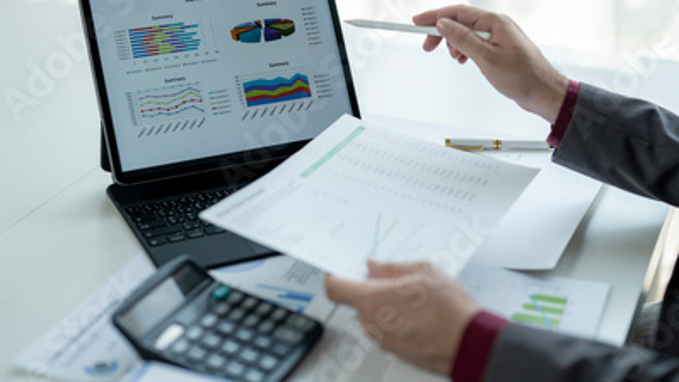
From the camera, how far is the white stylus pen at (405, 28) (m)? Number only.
1.63
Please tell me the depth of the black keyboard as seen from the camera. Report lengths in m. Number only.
1.48
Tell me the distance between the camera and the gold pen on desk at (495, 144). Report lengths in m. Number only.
1.62
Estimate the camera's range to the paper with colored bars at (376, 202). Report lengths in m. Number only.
1.39
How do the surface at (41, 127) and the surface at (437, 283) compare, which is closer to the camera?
surface at (437, 283)
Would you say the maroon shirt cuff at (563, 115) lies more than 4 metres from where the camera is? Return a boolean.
false
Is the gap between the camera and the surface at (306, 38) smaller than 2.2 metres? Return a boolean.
true
